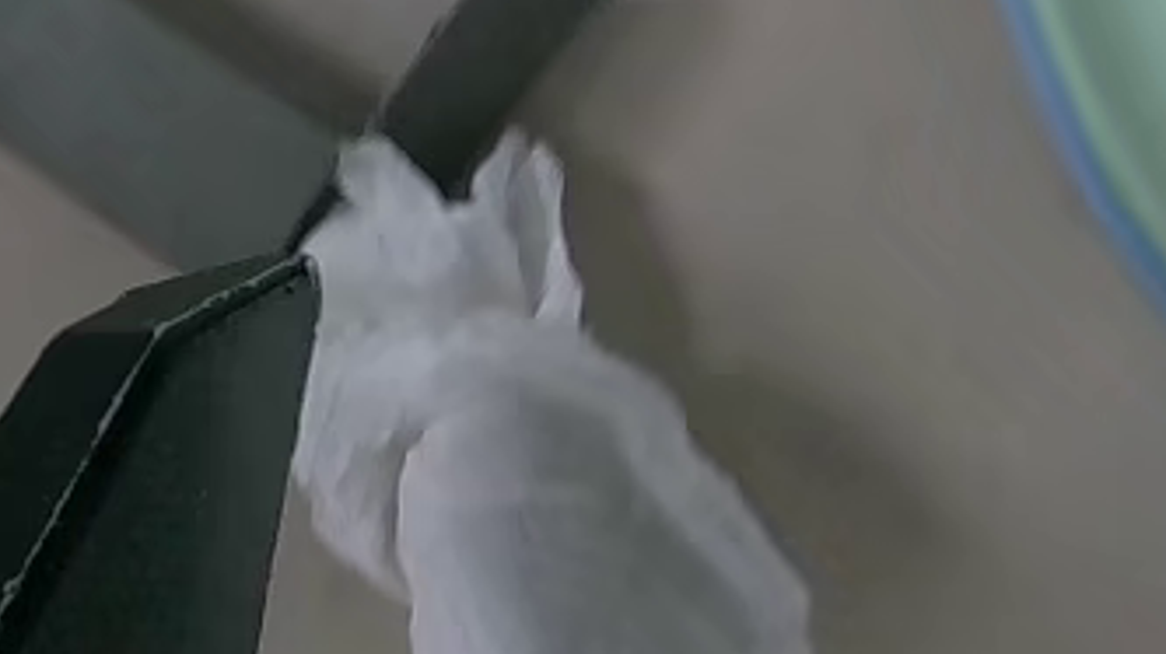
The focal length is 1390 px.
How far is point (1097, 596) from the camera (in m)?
0.13
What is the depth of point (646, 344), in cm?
14.9
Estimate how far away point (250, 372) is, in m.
0.09
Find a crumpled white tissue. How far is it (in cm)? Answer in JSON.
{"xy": [565, 536], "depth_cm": 12.1}
